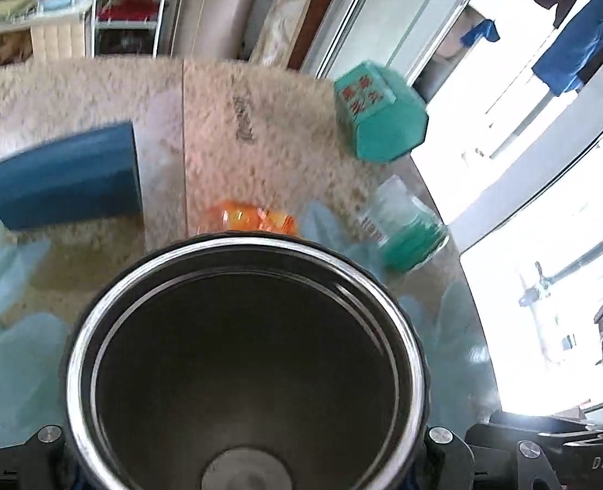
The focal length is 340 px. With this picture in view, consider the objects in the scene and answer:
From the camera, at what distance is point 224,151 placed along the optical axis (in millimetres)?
320

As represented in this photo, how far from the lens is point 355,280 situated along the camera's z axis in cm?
8.7

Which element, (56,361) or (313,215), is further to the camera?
(313,215)

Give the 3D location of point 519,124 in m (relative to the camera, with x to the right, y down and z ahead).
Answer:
(1.623, -0.908, 1.980)

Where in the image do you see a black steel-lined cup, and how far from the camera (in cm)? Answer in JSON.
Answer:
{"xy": [247, 386], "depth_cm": 10.7}

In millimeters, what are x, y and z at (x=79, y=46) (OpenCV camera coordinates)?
(-943, -945, 1082)

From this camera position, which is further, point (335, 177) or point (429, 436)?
point (335, 177)

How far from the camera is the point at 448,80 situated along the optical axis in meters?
1.510

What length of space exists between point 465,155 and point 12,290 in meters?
2.769

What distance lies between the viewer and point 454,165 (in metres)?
2.275

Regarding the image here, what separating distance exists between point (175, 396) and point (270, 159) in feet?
0.918

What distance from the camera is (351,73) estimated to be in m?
0.375

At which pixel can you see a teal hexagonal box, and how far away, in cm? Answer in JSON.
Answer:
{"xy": [380, 115], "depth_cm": 34.6}

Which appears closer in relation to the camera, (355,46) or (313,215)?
(313,215)

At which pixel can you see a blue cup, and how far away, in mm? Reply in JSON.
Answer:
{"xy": [71, 183], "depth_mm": 182}

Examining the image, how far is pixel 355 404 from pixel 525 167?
67.8cm

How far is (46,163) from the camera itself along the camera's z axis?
175 mm

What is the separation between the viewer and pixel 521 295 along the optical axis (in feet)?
5.932

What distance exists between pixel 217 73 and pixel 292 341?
1.332 ft

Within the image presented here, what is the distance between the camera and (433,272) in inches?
13.90
